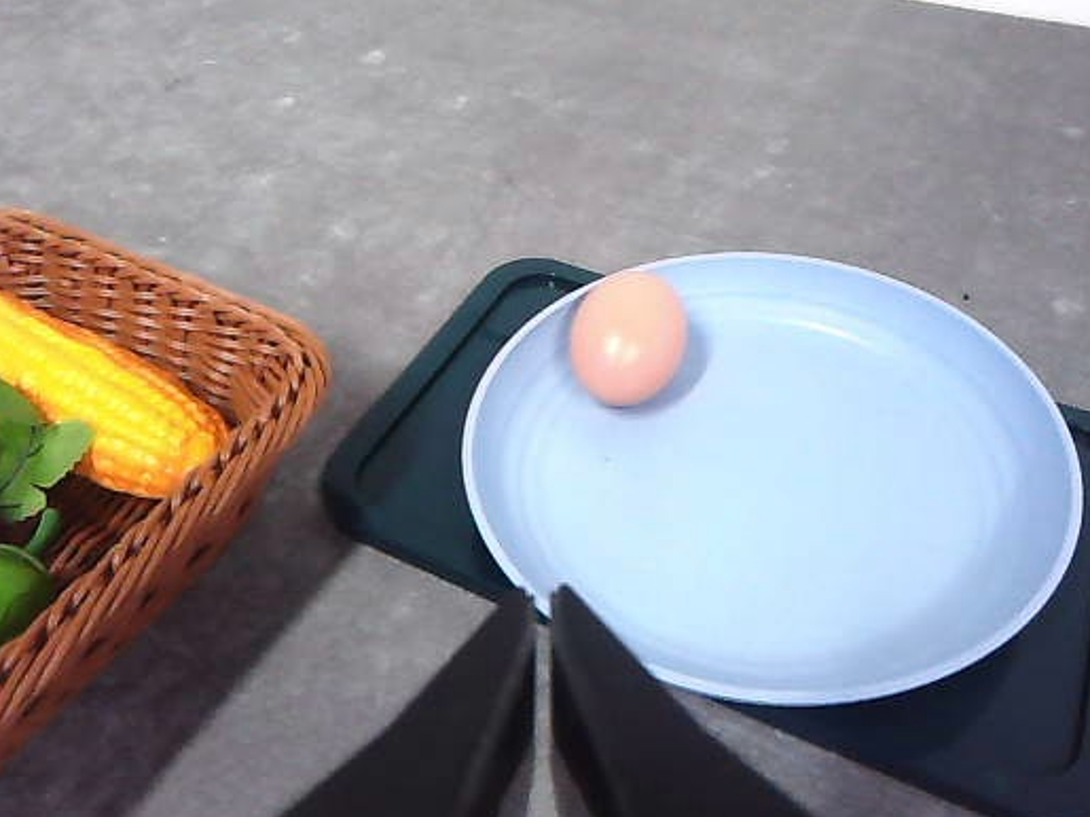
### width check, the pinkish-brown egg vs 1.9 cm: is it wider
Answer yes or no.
yes

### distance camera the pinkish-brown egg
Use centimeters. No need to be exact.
34

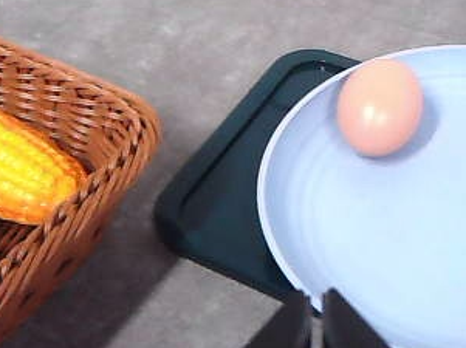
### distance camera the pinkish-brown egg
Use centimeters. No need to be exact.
35

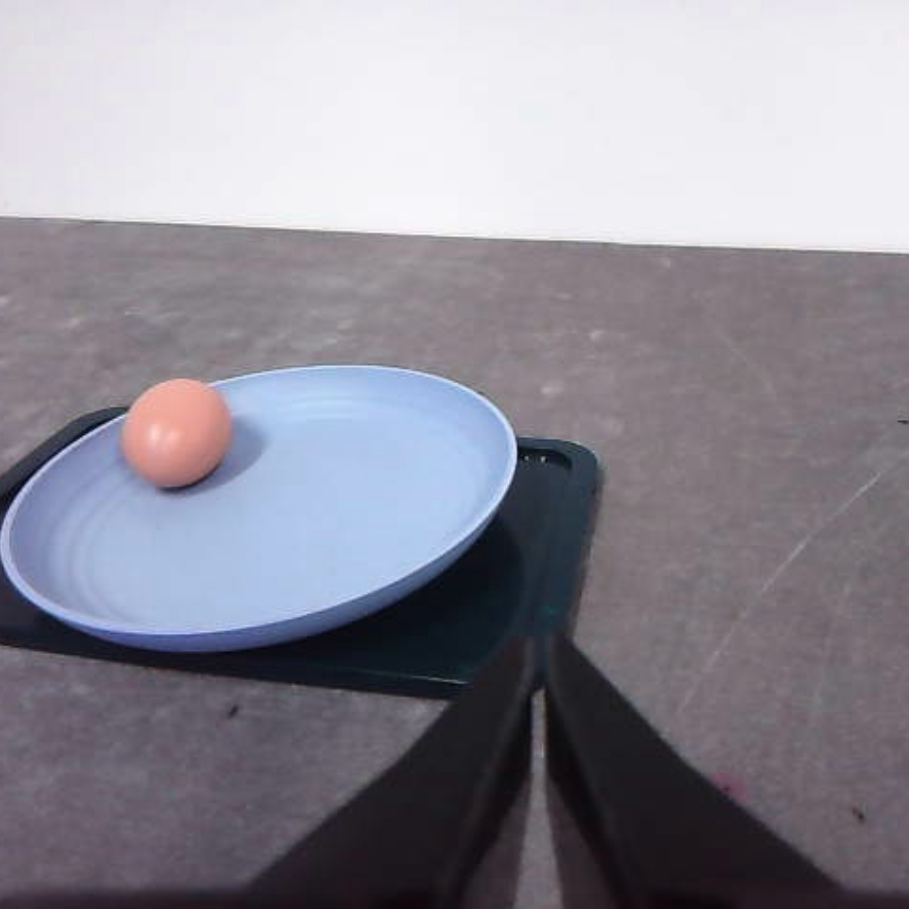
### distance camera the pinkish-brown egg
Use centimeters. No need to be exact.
36

